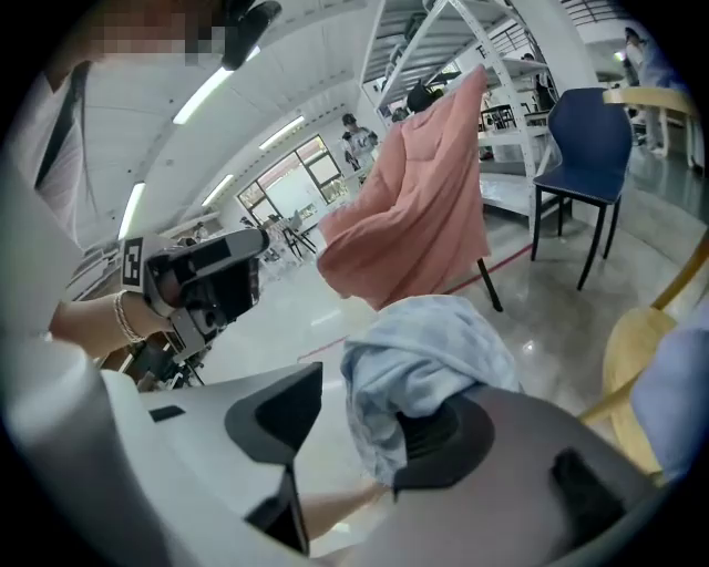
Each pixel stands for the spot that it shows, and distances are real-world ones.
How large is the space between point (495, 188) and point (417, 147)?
108.4 centimetres

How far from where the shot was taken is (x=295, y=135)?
357.5cm

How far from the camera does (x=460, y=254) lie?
1.454 feet

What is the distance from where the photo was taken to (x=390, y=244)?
36.6cm

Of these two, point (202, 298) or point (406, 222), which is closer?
point (202, 298)

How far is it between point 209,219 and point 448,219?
6.477 m

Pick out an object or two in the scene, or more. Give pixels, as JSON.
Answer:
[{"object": "cloth", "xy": [415, 354]}]

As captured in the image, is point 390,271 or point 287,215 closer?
point 390,271

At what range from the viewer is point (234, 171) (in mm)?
3296

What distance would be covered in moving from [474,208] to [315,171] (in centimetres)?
535.4

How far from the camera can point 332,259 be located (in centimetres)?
37.2

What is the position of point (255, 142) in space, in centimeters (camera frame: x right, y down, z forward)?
(-237.0, -325.0, 280.4)

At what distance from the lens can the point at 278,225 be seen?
2585mm

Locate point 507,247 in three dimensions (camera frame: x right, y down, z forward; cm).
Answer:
(95.0, -22.8, 84.5)

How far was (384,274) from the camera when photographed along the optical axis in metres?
0.417

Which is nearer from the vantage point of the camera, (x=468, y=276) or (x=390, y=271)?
(x=390, y=271)

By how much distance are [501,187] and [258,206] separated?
5.818 m

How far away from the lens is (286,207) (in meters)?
4.837
